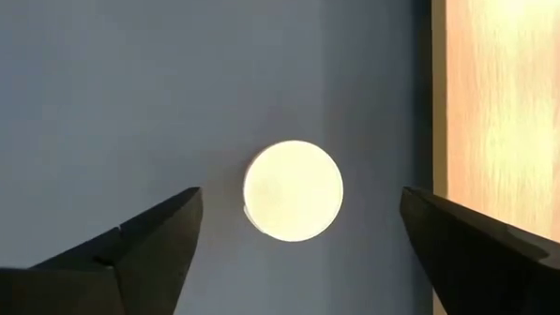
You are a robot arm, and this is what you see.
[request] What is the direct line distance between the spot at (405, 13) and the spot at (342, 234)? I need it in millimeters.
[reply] Looks like 160 mm.
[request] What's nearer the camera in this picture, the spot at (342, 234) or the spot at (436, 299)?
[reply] It's the spot at (436, 299).
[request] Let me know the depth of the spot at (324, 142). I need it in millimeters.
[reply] Roughly 204 mm from the viewpoint.
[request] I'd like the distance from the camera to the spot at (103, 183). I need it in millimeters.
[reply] Around 183 mm.
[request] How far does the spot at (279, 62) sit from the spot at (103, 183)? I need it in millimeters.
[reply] Close to 131 mm.
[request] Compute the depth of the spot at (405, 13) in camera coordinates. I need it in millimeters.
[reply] About 211 mm from the camera.
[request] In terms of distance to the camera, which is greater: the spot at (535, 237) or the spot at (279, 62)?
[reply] My answer is the spot at (279, 62).
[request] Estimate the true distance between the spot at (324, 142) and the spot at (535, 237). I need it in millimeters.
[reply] approx 140 mm
